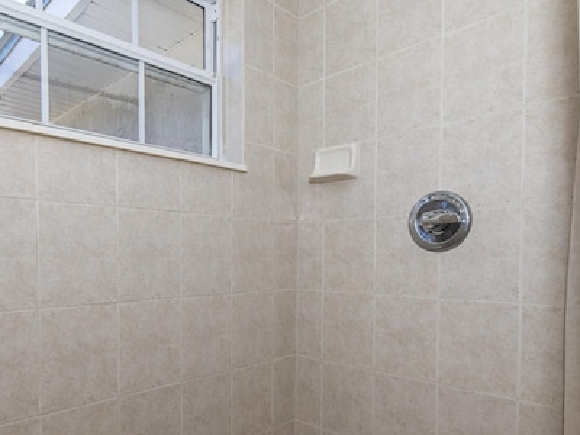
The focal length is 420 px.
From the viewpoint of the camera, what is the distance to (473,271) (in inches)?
49.2

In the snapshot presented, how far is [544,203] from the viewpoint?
1.15m

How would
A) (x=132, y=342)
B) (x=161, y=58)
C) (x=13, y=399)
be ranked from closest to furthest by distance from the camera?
(x=13, y=399) < (x=132, y=342) < (x=161, y=58)

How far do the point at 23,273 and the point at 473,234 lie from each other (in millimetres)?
1201

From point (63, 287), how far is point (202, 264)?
437mm

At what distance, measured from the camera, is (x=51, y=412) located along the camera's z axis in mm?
974

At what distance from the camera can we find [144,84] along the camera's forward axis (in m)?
1.33

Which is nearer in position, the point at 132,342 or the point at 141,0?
the point at 132,342

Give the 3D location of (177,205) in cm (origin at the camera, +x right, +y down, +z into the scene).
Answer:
(-35, -4, 127)

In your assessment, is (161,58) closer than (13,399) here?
No

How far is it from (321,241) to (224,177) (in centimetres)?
44

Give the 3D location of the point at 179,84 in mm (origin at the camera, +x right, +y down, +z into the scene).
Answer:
(-392, -459, 1450)

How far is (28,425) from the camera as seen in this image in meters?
0.93

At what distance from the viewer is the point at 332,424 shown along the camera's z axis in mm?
1517

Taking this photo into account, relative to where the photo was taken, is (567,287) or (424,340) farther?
(424,340)

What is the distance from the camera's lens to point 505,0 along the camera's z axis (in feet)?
4.07

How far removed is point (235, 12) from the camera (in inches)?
60.1

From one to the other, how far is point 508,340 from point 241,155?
984 millimetres

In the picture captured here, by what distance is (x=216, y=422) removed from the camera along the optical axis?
1346 millimetres

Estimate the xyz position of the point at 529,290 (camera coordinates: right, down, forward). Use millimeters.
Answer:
(622, 195, 1160)

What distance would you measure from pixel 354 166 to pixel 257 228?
15.8 inches

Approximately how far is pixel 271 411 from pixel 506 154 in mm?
1153

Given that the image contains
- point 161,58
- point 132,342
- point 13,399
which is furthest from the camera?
point 161,58
